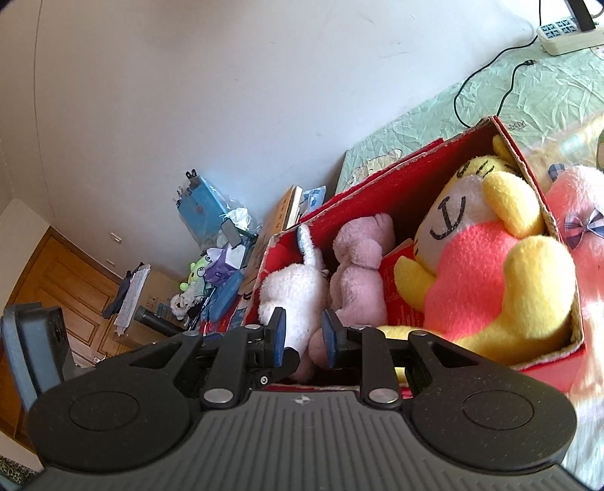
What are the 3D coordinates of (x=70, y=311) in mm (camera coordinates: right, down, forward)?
(-2006, 576, 1755)

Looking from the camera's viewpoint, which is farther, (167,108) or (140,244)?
(140,244)

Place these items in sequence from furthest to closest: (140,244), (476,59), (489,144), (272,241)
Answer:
(140,244), (476,59), (272,241), (489,144)

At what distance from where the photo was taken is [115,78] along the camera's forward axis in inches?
24.18

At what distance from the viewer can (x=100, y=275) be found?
2.070 meters

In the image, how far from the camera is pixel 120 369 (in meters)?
0.057

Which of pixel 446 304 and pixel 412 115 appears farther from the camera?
pixel 412 115

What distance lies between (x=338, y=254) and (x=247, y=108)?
55.1cm

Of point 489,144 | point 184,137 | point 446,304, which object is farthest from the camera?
point 184,137

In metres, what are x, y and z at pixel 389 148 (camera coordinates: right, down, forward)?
(0.175, -0.193, 0.529)

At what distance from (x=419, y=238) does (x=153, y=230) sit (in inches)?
53.73

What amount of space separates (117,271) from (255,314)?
7.641ft

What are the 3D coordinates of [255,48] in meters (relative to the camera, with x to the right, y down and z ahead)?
(-0.107, -0.444, 0.518)

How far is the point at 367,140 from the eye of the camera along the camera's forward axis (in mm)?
631

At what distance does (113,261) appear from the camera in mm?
1848

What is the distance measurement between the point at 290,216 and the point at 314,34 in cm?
41.6

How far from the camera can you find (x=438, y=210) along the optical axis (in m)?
0.185

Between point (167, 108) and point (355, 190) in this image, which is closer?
point (355, 190)

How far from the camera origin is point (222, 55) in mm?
542

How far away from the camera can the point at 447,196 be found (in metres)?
0.184

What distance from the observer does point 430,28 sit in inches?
15.50

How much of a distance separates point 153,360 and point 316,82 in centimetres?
64.3

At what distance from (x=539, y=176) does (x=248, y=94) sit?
0.639 meters
